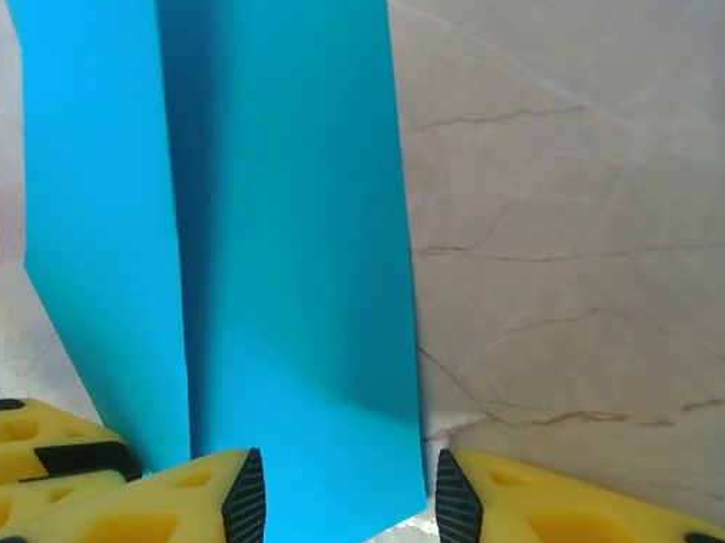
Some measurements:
**To grab the paper @ (277,205), do I steer left or right?**
Left.

**By how much should the gripper move forward to bring its tips level with the paper @ (277,205)?**
20 mm.

